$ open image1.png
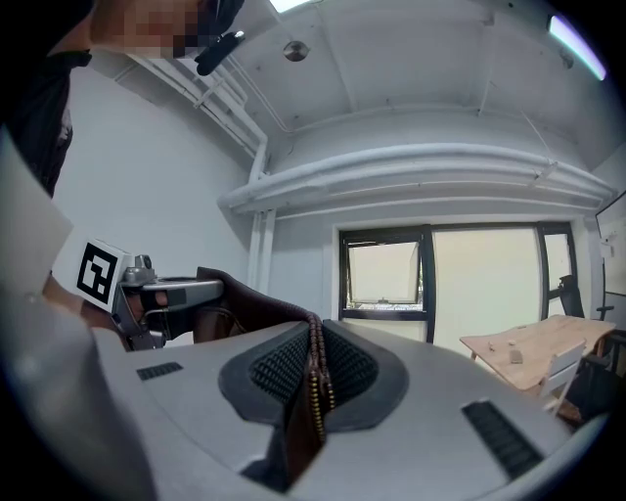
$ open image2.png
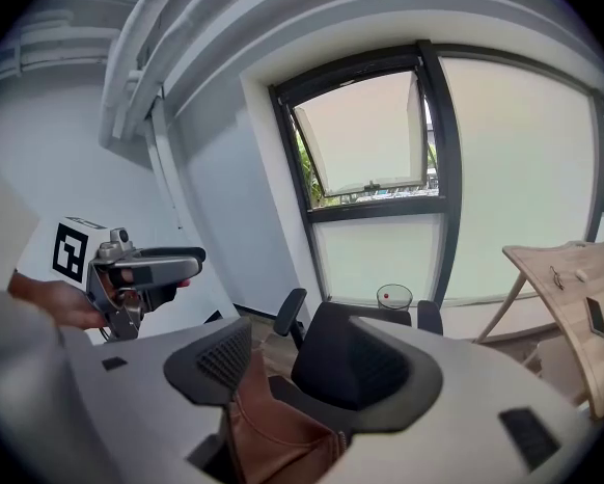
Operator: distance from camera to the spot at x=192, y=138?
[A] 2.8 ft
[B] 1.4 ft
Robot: [A] 2.8 ft
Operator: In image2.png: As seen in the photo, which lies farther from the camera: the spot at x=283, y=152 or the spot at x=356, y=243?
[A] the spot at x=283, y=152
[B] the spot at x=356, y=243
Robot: [B] the spot at x=356, y=243
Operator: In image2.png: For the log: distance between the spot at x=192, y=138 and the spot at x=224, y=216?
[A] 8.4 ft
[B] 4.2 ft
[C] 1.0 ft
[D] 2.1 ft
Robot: [D] 2.1 ft
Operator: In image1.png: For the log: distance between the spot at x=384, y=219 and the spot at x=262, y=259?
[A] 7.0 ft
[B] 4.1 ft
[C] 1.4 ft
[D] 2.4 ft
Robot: [B] 4.1 ft
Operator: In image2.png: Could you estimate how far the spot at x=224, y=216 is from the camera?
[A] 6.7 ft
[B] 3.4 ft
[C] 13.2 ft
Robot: [B] 3.4 ft
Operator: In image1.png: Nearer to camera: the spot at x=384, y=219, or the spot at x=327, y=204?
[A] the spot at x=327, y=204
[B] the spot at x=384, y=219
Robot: [B] the spot at x=384, y=219
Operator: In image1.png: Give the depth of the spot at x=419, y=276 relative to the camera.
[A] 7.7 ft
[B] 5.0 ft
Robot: [B] 5.0 ft
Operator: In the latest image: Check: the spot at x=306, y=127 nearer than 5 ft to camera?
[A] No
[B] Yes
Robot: [B] Yes
